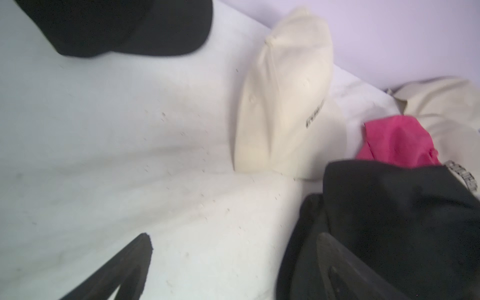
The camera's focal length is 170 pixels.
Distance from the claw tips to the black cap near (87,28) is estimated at 231 mm.
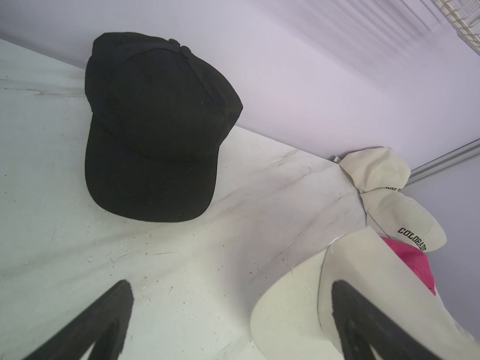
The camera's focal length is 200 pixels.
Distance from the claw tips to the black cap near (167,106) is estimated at 212 mm.
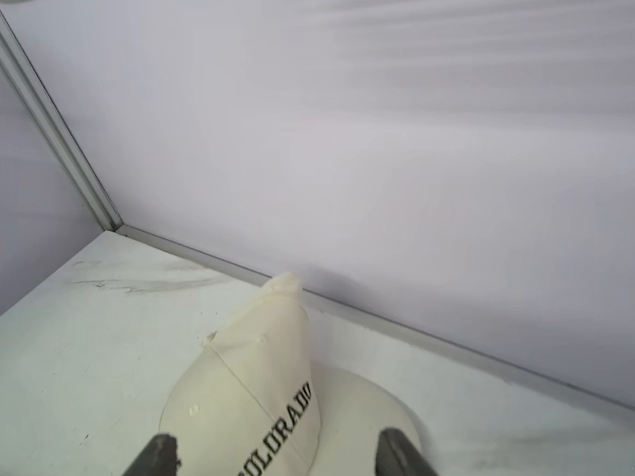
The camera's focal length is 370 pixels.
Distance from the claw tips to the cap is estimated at 171 mm.
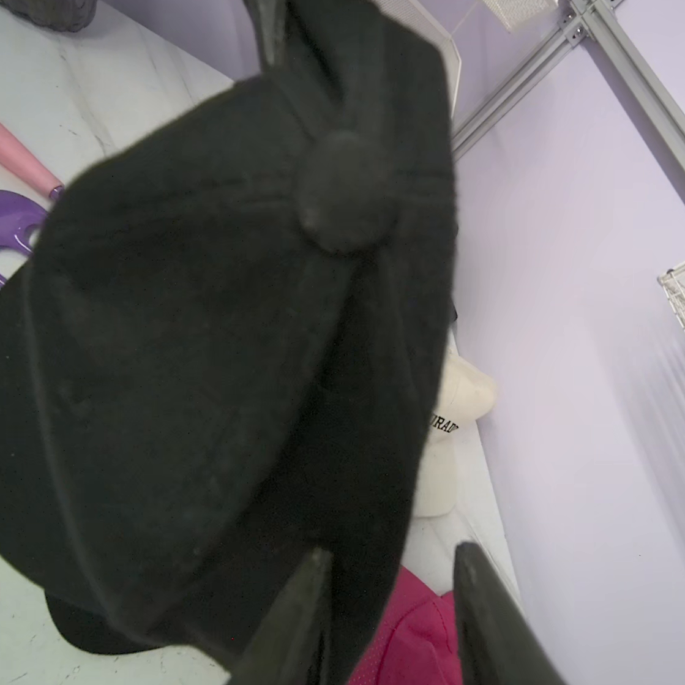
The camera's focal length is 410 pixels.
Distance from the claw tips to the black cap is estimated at 79 mm.
